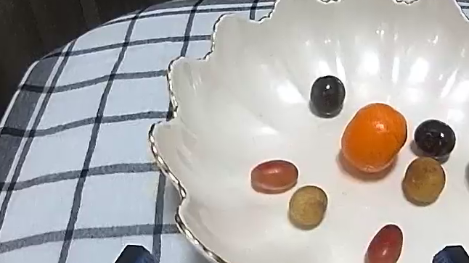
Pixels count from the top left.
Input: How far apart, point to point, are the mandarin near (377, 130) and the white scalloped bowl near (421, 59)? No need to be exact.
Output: 11 cm
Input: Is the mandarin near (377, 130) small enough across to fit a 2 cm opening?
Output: no
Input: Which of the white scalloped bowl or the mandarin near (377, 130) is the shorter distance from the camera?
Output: the mandarin
